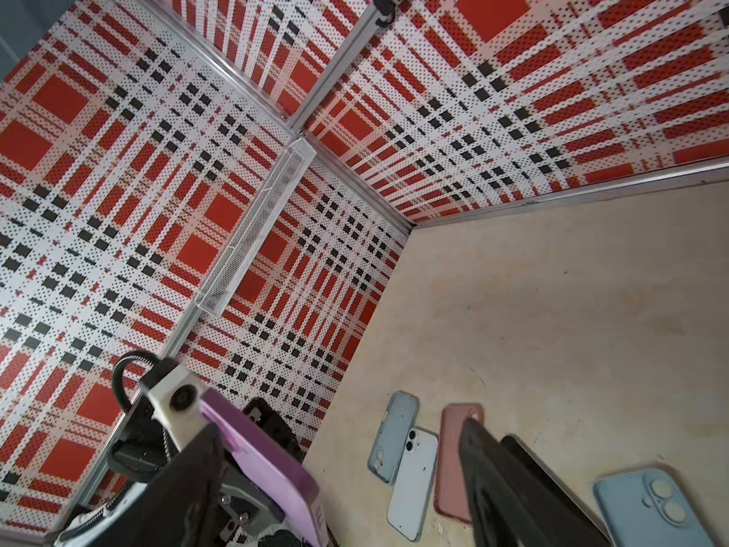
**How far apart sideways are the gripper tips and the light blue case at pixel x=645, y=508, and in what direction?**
right 31.3 cm

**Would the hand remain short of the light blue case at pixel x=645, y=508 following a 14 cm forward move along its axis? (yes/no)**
no

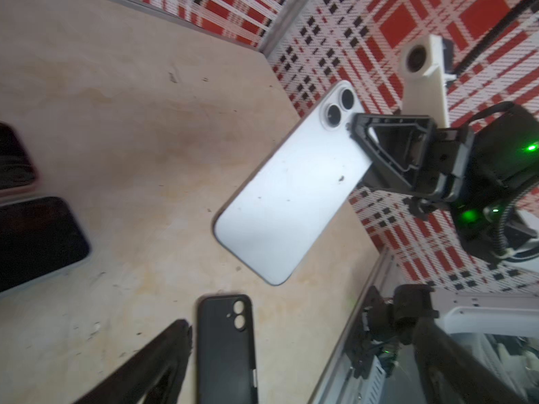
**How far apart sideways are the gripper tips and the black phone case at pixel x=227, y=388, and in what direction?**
left 8.7 cm

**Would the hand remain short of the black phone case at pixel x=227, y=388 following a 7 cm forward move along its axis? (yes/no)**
yes

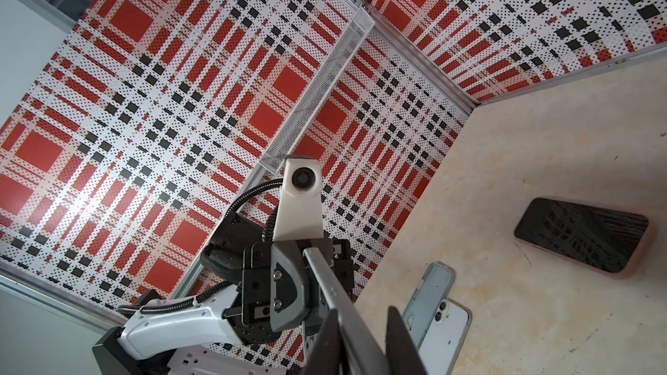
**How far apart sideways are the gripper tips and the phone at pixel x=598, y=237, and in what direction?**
right 28.5 cm

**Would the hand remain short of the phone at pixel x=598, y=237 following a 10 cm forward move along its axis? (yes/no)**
yes

